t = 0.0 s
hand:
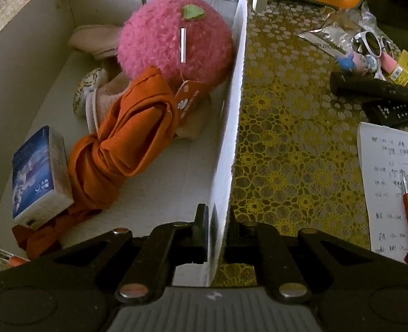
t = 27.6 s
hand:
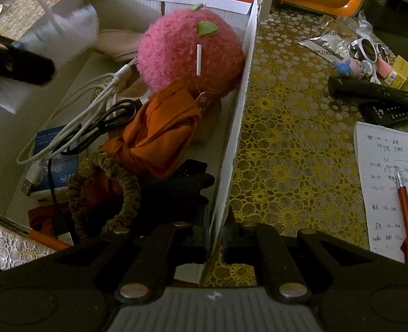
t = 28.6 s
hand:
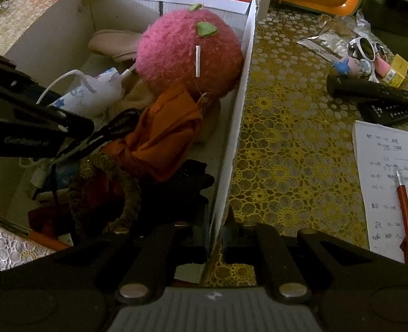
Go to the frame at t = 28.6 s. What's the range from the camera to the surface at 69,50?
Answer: 27.7 cm
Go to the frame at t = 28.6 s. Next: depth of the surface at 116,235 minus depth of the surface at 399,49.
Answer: -135.8 cm
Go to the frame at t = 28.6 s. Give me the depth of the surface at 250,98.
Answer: 31.8 cm
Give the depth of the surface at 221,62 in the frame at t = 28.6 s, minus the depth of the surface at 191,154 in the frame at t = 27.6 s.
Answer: -5.4 cm
